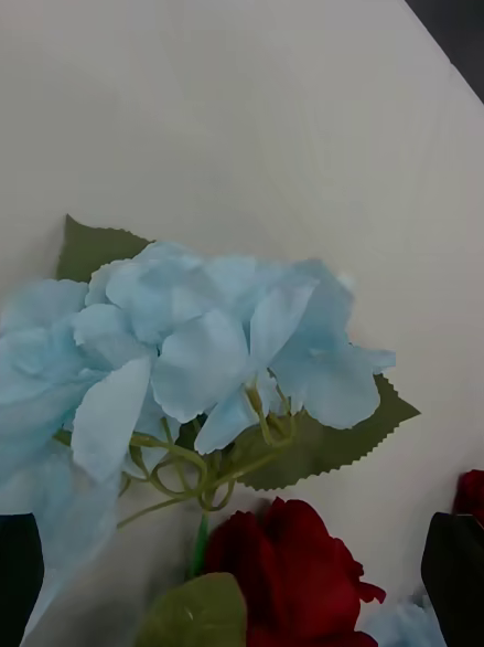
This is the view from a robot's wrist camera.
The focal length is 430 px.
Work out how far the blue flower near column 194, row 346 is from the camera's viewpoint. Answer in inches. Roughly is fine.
About 5 in.
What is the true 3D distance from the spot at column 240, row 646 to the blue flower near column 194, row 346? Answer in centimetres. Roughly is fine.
About 13 cm.
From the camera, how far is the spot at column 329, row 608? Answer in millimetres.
About 185 mm.
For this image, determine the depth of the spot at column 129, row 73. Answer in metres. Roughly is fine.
About 0.18 m.
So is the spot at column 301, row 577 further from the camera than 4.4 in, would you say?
Yep.
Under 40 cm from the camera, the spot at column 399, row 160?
Yep.
